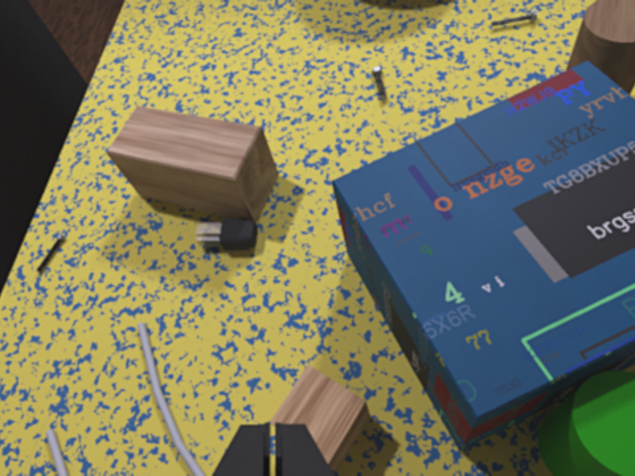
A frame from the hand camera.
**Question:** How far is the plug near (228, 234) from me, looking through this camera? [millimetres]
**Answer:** ~277 millimetres

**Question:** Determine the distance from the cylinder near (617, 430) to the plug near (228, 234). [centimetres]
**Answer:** ~19.1 centimetres

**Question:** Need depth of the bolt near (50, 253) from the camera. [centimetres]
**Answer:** ~30.3 centimetres

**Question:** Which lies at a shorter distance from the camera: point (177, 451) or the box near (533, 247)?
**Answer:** the box near (533, 247)

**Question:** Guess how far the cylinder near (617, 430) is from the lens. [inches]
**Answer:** ~6.6 inches

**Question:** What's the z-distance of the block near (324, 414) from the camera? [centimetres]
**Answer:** ~20.8 centimetres

